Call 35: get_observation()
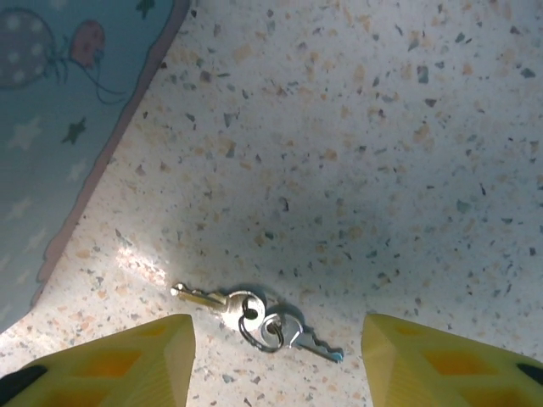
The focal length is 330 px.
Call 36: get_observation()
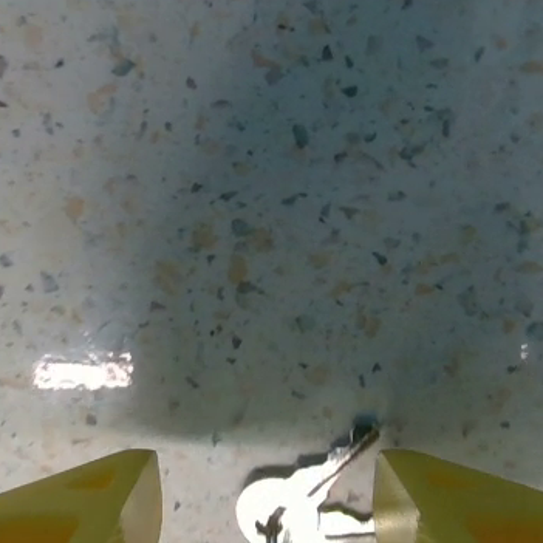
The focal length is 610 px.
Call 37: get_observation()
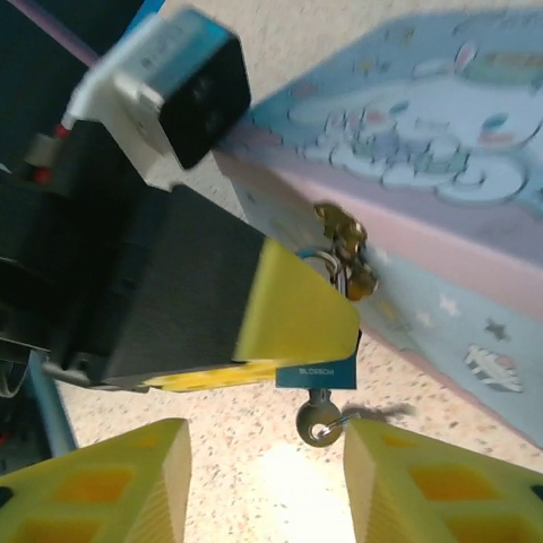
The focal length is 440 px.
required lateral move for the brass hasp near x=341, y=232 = right
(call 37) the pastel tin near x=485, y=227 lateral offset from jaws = 5 centimetres right
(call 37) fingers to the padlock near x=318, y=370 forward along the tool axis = 4 centimetres
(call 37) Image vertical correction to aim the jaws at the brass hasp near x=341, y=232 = up
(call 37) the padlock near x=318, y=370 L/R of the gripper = right
